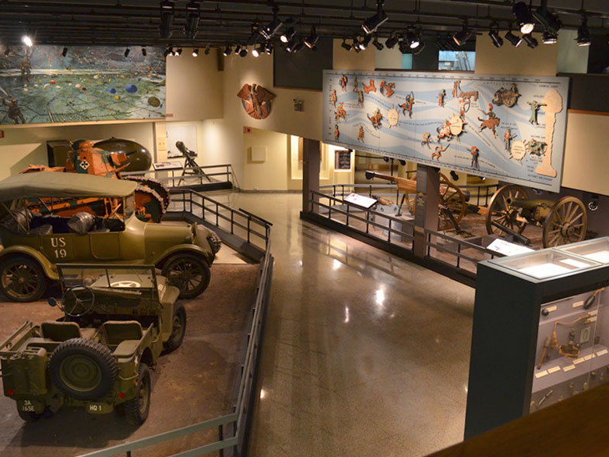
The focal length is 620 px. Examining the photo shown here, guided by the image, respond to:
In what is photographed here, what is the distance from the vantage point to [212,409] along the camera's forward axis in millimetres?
7980

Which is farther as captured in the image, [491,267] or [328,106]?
[328,106]

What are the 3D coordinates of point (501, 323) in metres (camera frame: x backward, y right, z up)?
(-6.12, 1.93, -0.93)

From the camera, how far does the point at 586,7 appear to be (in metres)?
9.60

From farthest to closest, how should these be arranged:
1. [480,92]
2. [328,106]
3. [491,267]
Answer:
[328,106]
[480,92]
[491,267]

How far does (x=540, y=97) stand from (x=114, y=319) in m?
8.03

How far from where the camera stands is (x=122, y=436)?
7.35 m

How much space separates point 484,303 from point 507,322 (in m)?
0.29

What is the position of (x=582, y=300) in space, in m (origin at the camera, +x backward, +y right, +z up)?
(-6.39, 2.86, -0.74)

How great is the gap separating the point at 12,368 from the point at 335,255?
9.05m

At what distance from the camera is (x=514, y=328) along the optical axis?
5.99 metres

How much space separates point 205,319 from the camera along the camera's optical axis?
10.7 metres

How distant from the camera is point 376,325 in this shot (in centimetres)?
1091

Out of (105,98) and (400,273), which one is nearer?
(400,273)

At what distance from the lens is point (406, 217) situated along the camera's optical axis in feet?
53.0

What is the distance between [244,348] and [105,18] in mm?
6908

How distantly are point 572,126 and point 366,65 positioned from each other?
21.3 ft

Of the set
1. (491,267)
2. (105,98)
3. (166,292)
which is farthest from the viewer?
(105,98)

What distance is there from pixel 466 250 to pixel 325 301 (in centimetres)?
480

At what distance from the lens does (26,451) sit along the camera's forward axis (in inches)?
275

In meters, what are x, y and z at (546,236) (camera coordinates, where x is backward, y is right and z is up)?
(-11.92, 4.63, -0.16)

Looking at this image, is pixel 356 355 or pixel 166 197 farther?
pixel 166 197

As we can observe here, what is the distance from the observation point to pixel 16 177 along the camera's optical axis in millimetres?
12143
